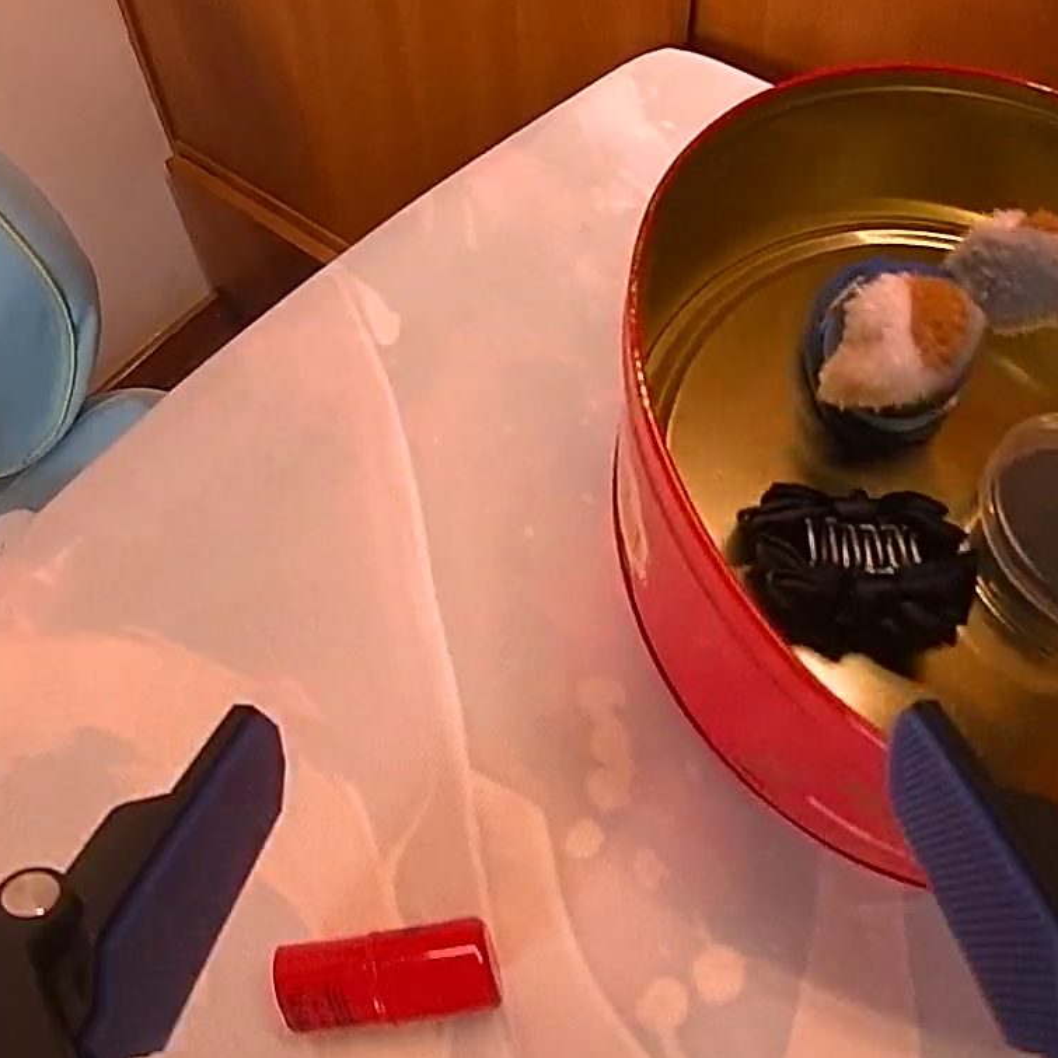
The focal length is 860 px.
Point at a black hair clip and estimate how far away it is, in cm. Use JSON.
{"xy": [851, 573], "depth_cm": 22.5}
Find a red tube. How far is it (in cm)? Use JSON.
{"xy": [430, 971], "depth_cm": 17.9}
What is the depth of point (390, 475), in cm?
27.4
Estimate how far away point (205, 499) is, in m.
0.268
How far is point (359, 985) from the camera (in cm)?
17.6
